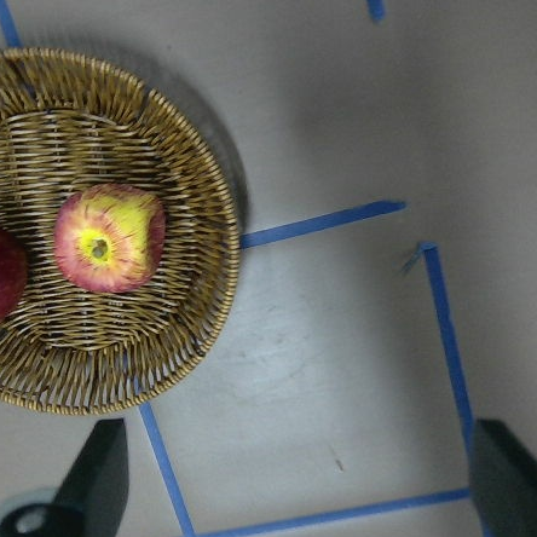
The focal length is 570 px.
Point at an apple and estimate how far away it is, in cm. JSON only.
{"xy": [109, 227], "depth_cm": 33.0}
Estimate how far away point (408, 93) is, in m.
0.367
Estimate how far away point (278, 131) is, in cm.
38.1
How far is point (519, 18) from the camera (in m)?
0.350
